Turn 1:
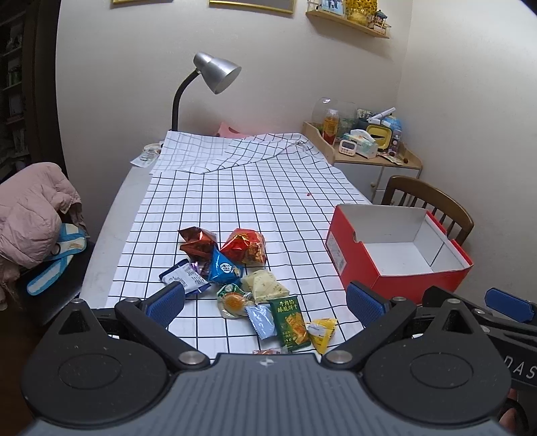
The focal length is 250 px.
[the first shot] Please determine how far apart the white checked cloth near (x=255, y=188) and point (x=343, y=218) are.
It comes to 0.360 m.
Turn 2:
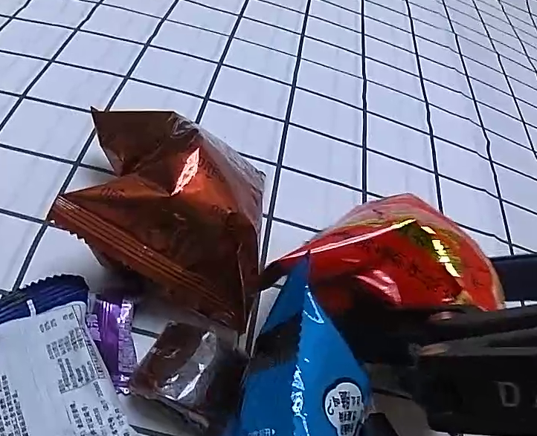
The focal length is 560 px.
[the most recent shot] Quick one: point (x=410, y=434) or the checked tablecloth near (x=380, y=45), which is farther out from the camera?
My answer is the checked tablecloth near (x=380, y=45).
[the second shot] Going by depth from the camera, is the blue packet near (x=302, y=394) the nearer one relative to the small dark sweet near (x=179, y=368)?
Yep.
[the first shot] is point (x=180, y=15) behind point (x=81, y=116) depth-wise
Nope.
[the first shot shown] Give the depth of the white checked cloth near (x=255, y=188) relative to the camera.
About 0.781 m from the camera.
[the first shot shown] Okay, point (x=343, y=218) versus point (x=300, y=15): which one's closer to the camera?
The nearer one is point (x=343, y=218).
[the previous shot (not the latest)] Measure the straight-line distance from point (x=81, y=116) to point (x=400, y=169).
Roughly 1.626 m.
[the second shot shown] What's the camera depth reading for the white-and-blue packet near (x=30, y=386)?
It's roughly 0.159 m from the lens.
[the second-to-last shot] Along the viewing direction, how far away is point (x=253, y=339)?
About 0.368 m from the camera.
